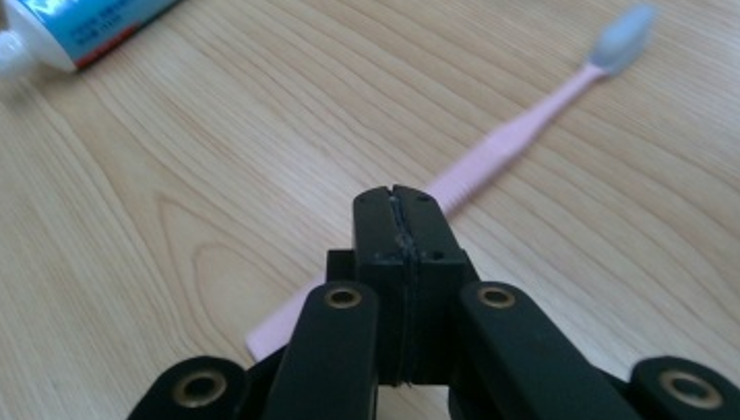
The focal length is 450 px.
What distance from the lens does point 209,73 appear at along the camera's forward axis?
0.199 metres

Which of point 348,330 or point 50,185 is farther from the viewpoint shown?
point 50,185

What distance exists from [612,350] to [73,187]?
200 millimetres

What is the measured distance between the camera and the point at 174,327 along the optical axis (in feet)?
0.472

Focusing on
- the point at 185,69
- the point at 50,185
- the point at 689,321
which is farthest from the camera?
the point at 185,69

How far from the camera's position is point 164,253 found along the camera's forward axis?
157 mm

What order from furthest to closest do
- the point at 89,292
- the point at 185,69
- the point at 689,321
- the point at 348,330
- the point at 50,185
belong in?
1. the point at 185,69
2. the point at 50,185
3. the point at 89,292
4. the point at 689,321
5. the point at 348,330

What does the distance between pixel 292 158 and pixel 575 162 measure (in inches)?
4.02

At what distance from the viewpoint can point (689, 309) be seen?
0.433ft

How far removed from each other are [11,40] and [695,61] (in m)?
0.280

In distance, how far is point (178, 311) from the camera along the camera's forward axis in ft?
0.480

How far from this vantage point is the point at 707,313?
131 mm

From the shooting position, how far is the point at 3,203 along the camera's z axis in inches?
6.93

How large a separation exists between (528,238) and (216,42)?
165 mm

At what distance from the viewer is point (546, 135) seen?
0.164 m

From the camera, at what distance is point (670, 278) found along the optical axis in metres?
0.136

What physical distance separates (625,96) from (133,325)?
0.192 meters

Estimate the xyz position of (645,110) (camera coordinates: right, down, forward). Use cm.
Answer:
(10.0, -3.6, 16.5)

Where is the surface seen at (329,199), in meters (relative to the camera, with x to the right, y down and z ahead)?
(-0.015, -0.004, 0.161)

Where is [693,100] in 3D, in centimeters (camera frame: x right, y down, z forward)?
(11.7, -4.0, 16.5)

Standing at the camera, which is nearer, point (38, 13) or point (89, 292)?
point (89, 292)

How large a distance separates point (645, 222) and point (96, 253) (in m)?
0.189

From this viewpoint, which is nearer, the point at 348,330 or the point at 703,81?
the point at 348,330
